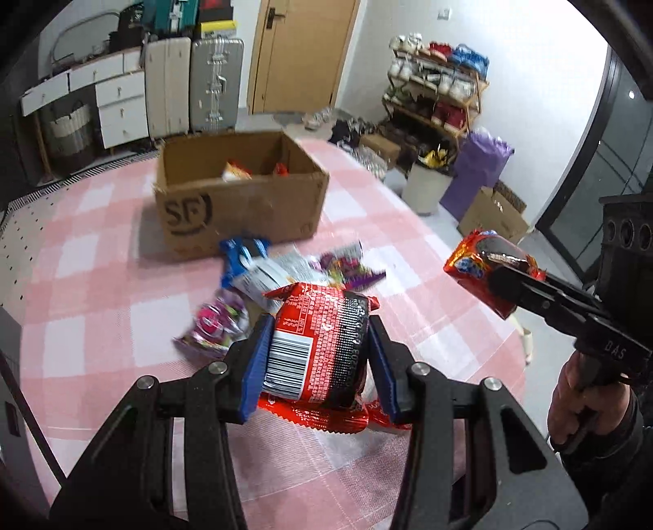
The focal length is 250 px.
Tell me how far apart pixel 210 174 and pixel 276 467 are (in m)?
0.48

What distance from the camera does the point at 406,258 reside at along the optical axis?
0.39 meters

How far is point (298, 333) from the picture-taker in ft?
0.34

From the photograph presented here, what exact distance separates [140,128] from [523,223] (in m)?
3.02

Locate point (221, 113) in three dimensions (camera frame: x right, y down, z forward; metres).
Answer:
(-0.768, -1.202, 1.649)

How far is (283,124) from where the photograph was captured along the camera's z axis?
241.7 centimetres

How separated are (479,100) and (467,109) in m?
0.18

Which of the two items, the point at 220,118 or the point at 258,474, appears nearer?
the point at 258,474

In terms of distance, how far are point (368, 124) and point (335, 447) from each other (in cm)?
292.6

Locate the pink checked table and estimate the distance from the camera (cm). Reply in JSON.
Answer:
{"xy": [102, 294], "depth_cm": 25.5}

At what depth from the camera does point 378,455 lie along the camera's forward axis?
7.51 inches

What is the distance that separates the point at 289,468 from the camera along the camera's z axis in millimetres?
174

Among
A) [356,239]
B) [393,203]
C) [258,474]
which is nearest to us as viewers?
[258,474]

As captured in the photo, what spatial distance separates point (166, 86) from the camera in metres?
1.26

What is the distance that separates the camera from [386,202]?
20.09 inches

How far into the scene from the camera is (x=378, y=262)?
37.4 centimetres

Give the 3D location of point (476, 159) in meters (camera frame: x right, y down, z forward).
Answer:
(1.232, -0.809, 1.536)

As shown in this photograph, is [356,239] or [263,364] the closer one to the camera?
[263,364]

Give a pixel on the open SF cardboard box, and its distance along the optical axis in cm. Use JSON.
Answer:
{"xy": [240, 204], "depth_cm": 29.0}
